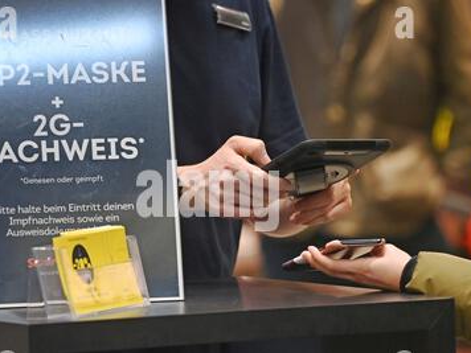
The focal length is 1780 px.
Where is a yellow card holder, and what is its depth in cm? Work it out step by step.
Pixel: (90, 280)
Endpoints: (39, 279), (146, 284)
Size in the image = √((146 - 39)² + (284 - 279)²) = 107 px
Physical size ≈ 13.5 cm
Depth = focal length · physical size / size in the image = 1780 · 13.5 / 107 = 224.6 cm
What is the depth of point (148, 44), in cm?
241.8
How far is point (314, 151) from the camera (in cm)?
238.4
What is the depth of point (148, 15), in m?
2.419
